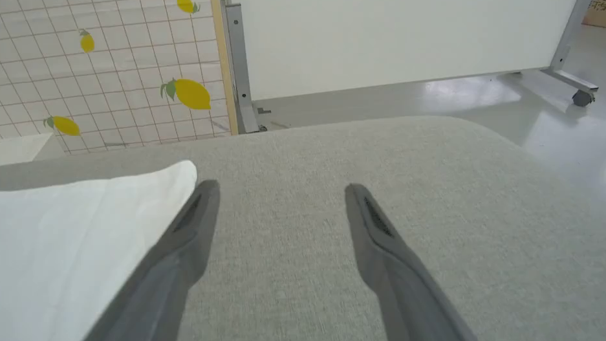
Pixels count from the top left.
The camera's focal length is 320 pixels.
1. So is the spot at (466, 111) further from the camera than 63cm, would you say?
Yep.
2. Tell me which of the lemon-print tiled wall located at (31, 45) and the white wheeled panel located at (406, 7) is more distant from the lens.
That would be the white wheeled panel.
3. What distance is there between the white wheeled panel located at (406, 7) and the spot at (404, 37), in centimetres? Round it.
approx 9cm
